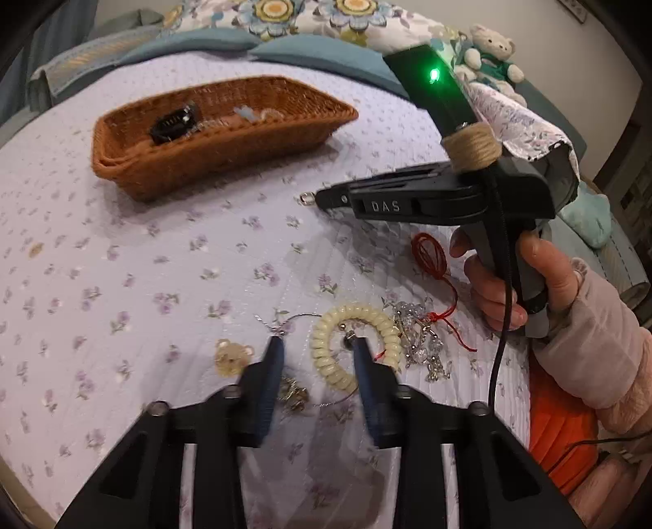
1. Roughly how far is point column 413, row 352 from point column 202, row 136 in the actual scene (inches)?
About 8.7 inches.
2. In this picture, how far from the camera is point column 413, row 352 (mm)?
About 150 millimeters.
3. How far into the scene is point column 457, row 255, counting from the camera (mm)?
About 172 millimeters.
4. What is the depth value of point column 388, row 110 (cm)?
About 54.0 centimeters.
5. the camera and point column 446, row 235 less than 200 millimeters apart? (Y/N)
N.
